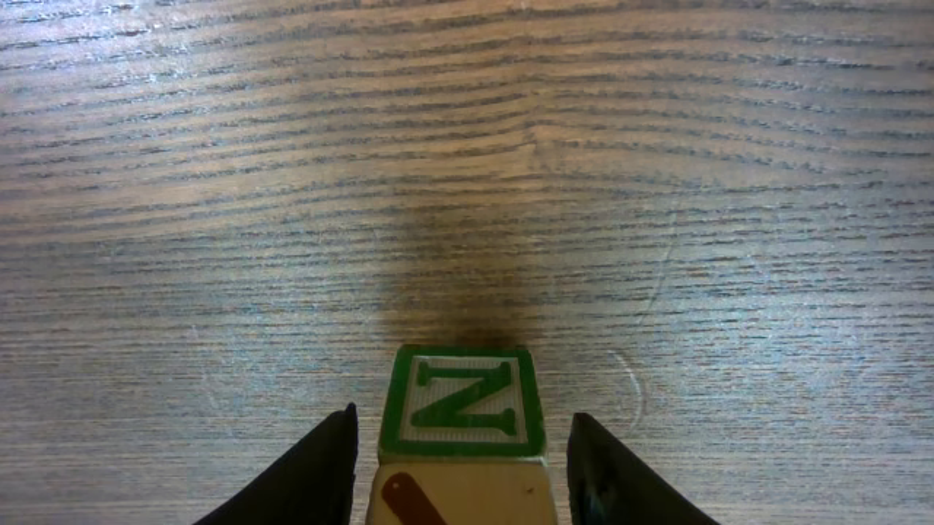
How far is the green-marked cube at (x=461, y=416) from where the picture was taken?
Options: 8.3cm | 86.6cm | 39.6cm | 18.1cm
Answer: 8.3cm
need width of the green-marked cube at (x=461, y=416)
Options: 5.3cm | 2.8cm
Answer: 2.8cm
